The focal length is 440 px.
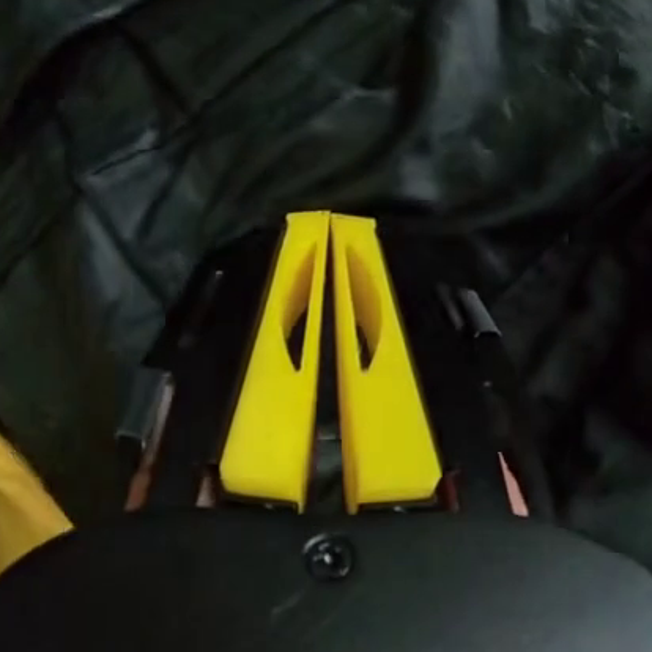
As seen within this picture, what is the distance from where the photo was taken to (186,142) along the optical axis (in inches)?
6.76

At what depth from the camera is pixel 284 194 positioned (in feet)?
0.54

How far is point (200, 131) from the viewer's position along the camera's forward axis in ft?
0.56

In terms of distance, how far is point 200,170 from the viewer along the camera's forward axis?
17.4cm

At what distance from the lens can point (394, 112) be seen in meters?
0.15

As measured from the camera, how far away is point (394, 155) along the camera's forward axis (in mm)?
150

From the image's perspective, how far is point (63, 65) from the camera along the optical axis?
0.564ft

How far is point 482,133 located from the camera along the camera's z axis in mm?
146

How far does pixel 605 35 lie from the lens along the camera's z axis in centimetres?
12.4
